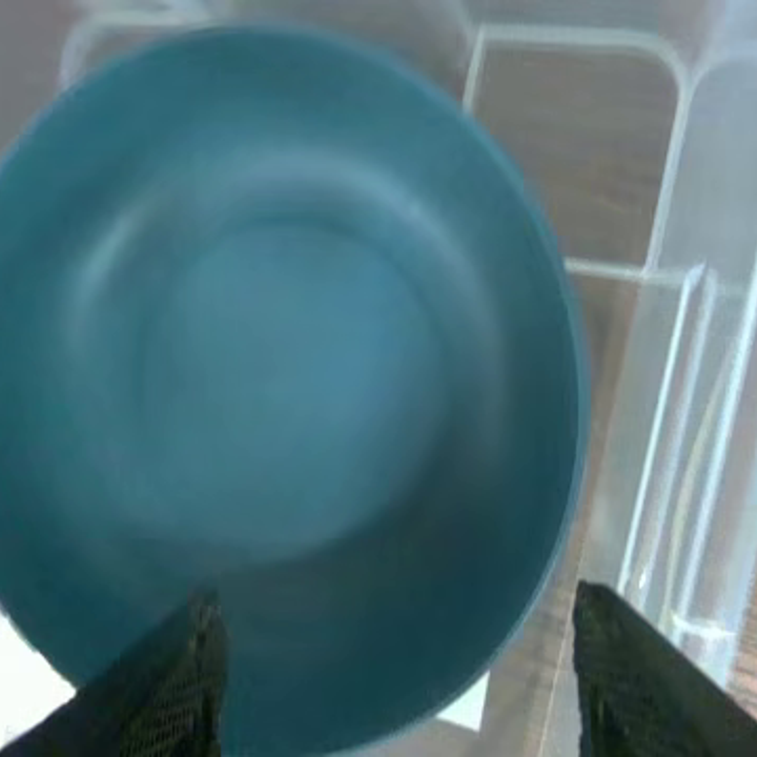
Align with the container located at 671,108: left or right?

That's right.

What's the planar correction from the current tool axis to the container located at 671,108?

Go 93 mm right and 59 mm up.

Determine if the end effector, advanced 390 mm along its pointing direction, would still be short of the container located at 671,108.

no

